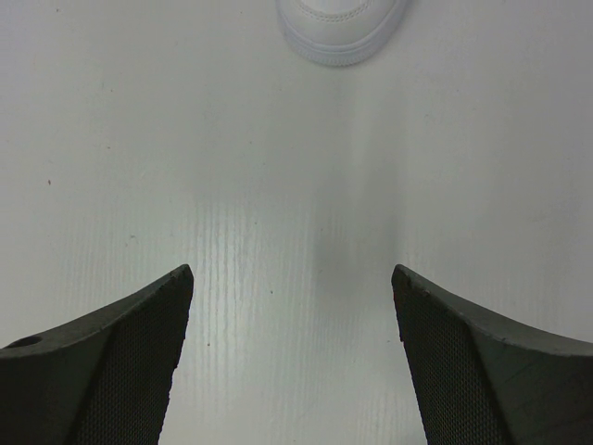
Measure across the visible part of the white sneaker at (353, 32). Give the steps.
Physical size ≈ 7.2 cm
Opposite edges: (283, 32), (392, 32)
Apparent size = 392 − 283 = 109 px
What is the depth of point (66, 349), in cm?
6.8
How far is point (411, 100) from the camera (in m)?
0.245
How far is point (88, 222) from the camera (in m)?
0.275
